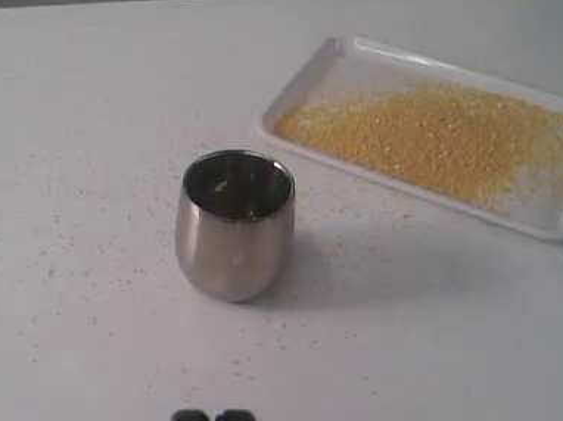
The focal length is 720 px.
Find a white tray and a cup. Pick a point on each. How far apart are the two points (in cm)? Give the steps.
White tray: at (345, 66), depth ≈ 68.3 cm
Cup: at (238, 193), depth ≈ 46.6 cm
Offset across the image ≈ 18.0 cm
Depth offset = 68.3 − 46.6 = 21.7 cm
Straight-line distance = √(offset across the image² + depth offset²) = √(18.0² + 21.7²) = 28.2 cm
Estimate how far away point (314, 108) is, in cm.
62.8
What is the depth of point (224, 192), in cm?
46.5
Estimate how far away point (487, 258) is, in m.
0.51
